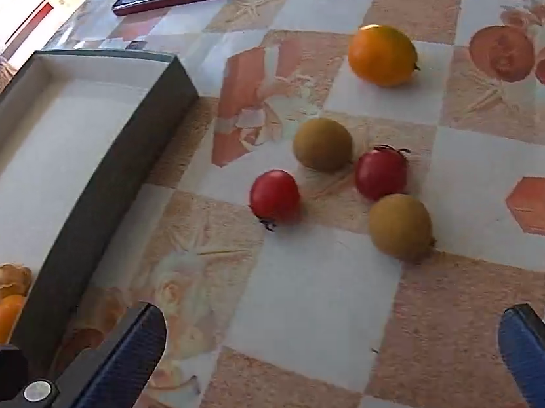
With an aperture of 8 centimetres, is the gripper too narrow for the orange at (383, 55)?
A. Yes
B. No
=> B
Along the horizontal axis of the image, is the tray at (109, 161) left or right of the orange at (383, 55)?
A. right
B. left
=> B
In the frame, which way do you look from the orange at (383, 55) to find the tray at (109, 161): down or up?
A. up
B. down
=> B
